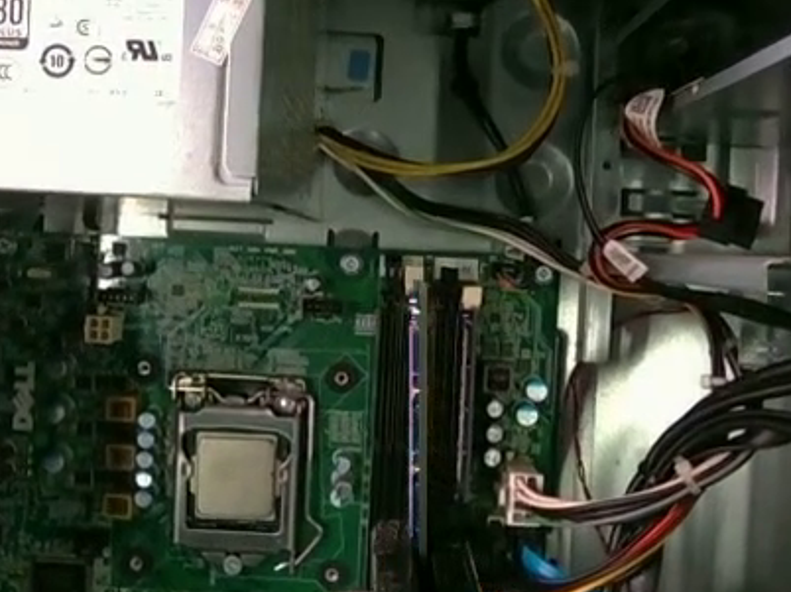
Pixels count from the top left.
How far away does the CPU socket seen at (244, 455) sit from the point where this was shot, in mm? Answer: 289 mm
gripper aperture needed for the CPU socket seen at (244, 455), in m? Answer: 0.049 m
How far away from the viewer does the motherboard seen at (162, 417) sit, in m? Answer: 0.294 m
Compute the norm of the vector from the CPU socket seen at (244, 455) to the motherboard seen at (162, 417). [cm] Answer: 3.5 cm
